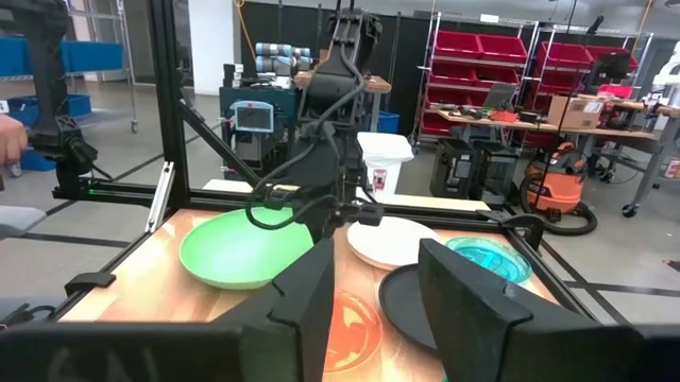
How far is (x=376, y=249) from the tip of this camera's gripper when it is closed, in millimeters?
555

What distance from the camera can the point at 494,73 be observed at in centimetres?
403.0

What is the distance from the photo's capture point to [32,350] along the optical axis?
3.5cm

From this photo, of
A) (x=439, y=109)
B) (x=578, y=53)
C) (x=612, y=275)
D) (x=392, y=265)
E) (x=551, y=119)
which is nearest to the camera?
(x=392, y=265)

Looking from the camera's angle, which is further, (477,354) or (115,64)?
(115,64)

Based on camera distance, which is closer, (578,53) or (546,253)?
(546,253)

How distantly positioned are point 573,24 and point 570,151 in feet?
7.527

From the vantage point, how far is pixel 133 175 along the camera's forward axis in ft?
9.798

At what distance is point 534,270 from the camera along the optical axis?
0.632 metres

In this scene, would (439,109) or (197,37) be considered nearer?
(439,109)

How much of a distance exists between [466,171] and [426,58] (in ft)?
5.663

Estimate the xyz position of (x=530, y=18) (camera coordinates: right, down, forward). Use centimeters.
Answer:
(222.9, -206.2, 401.7)

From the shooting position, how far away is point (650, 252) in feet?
8.307

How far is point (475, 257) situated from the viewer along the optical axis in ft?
2.173

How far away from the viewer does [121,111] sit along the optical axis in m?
4.115

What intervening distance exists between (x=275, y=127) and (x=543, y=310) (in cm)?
285.9

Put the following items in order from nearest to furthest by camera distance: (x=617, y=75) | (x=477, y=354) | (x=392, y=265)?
(x=477, y=354) → (x=392, y=265) → (x=617, y=75)

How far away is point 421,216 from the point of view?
0.777m

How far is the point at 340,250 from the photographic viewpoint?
648 millimetres

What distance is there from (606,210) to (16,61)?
527.6 cm

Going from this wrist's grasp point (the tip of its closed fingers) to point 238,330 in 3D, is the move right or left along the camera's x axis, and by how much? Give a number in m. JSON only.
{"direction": "left", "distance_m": 0.021}

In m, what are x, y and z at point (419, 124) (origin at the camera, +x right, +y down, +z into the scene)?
(0.928, -0.821, 4.118)

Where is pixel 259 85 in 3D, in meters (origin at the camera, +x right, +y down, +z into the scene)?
(-0.648, -0.853, 2.714)

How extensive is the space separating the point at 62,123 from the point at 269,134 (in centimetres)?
217.8

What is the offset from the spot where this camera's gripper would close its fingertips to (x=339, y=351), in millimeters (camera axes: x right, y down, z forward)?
(-13, 180, 319)

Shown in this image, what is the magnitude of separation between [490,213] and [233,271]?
0.583m

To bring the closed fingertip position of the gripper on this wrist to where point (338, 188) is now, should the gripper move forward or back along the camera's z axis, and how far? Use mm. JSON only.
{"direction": "forward", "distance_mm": 347}
